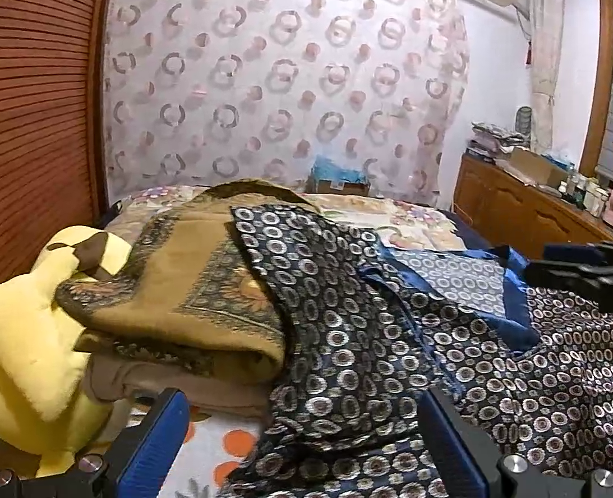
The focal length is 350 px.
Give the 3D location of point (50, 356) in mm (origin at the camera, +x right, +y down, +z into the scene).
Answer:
(-293, 109, 303)

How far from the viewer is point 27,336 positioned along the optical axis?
294mm

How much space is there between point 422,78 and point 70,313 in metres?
2.21

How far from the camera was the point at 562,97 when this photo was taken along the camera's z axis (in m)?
1.62

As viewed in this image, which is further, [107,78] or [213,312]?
[107,78]

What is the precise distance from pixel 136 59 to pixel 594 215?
2626 mm

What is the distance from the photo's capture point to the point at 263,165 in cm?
204.7

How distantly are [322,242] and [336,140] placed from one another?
184.1cm

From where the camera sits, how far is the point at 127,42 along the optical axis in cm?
157.7

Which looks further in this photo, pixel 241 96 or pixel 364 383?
pixel 241 96

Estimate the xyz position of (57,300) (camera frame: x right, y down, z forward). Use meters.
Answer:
(-0.202, 0.033, 0.228)

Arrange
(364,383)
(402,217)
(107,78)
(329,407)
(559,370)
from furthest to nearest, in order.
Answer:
(107,78), (402,217), (559,370), (364,383), (329,407)

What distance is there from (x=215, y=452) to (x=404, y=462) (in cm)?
11.9

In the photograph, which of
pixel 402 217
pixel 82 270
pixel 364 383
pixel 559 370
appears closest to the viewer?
pixel 364 383

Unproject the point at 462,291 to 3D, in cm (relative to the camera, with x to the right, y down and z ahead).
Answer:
(18.4, 4.5, 38.1)

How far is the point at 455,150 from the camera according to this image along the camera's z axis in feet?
7.09

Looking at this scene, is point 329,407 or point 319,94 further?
point 319,94

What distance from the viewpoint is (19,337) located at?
28.6 centimetres

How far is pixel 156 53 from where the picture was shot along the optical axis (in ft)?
5.41

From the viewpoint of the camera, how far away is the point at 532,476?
5.5cm

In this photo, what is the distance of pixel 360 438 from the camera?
184 millimetres

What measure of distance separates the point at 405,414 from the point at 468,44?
7.939 feet

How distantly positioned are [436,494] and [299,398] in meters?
0.10
